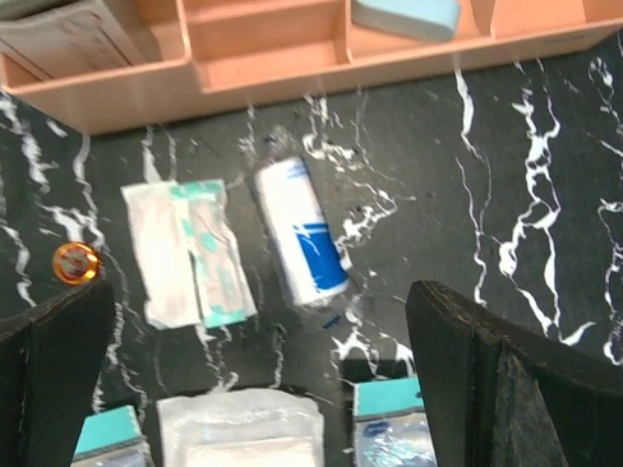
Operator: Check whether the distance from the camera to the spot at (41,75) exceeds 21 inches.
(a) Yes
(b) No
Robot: b
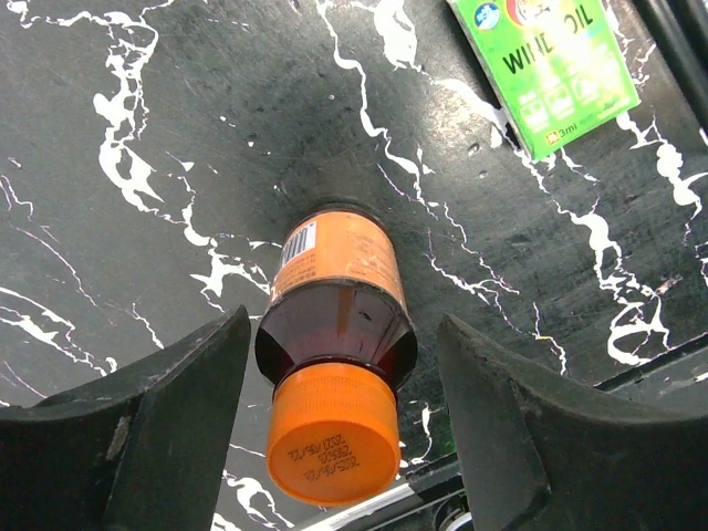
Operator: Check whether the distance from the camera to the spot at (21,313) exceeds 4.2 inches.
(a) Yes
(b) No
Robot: a
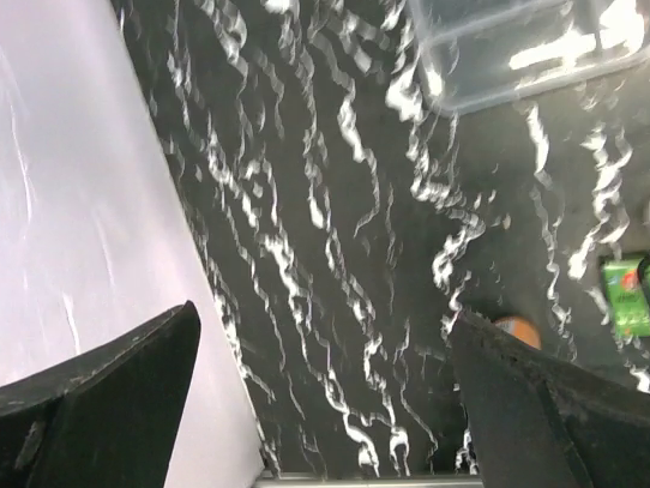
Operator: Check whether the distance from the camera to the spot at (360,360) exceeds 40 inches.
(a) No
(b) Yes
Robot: a
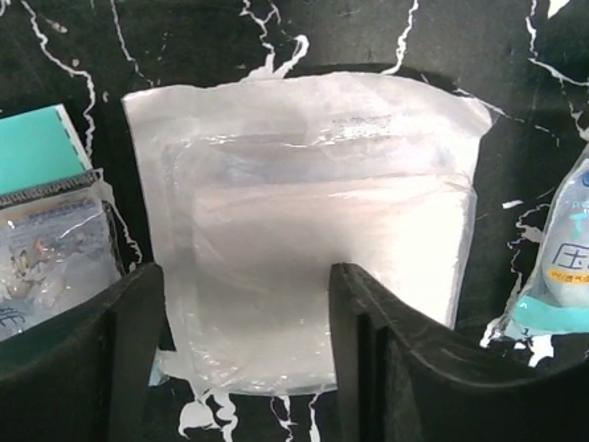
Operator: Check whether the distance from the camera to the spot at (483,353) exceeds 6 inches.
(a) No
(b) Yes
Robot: a
